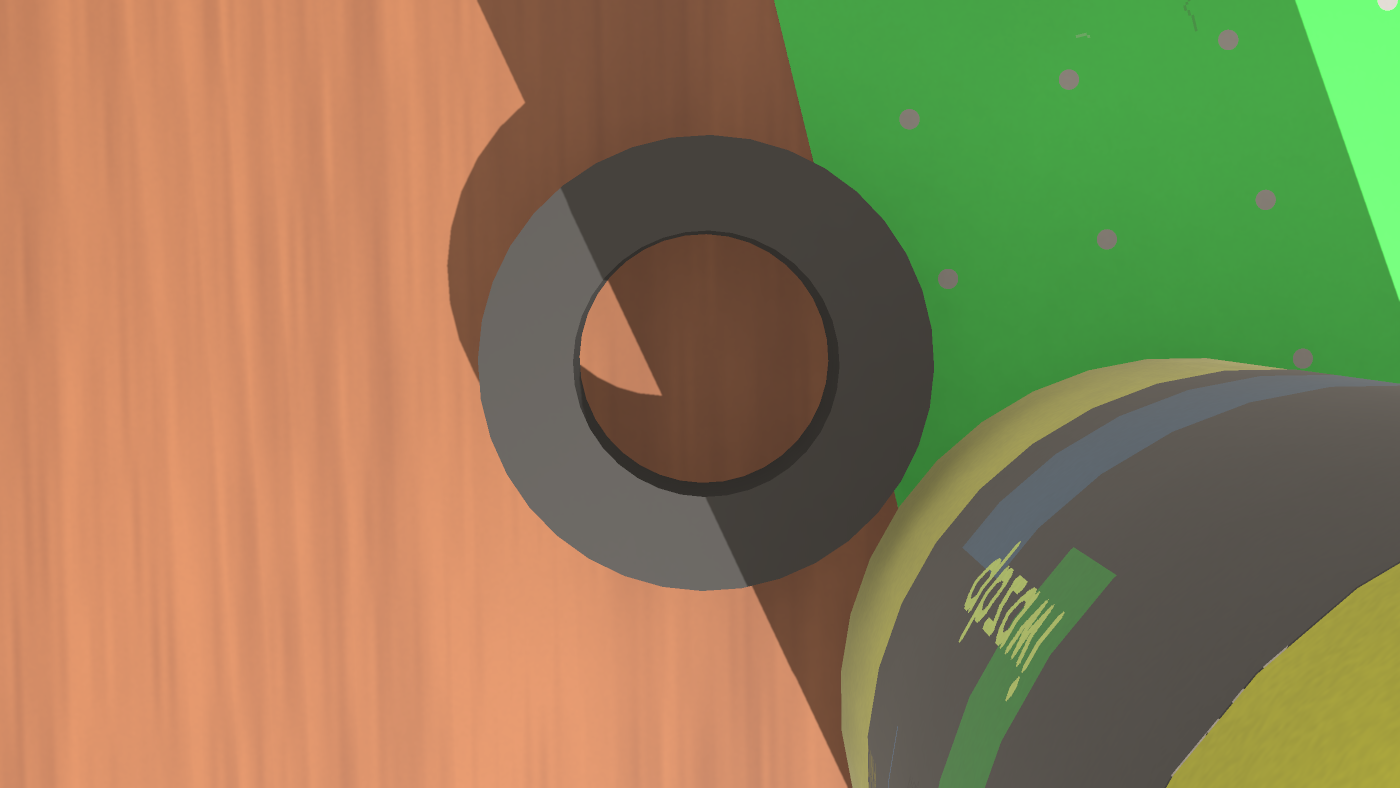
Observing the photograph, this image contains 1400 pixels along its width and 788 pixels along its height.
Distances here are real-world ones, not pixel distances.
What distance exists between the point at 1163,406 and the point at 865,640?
5.6 cm

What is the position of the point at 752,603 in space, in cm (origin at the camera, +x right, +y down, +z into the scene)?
(0.7, 2.7, 28.4)

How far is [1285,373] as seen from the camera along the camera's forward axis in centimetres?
23.3

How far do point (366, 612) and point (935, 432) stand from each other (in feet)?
0.25

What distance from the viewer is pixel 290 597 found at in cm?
28.3

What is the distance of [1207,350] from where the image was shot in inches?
11.12

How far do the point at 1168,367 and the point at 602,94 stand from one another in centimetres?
7.9

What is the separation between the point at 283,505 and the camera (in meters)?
0.28

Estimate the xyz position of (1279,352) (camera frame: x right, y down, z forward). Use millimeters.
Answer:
(75, -5, 283)

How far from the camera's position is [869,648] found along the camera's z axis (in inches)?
10.10

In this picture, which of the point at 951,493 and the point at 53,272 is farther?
the point at 53,272

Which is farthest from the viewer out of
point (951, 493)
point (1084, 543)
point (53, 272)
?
point (53, 272)

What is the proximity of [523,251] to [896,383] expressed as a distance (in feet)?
0.16

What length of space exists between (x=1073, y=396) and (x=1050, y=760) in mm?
112

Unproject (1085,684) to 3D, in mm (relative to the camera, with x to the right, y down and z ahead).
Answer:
(27, 21, 156)

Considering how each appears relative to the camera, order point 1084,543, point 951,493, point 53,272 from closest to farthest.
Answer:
point 1084,543
point 951,493
point 53,272

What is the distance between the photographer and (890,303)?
0.861 ft

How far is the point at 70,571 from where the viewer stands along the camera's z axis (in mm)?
282

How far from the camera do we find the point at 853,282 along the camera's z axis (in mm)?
262

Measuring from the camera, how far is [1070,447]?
22.7 cm

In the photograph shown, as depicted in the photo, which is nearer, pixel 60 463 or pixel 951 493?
pixel 951 493
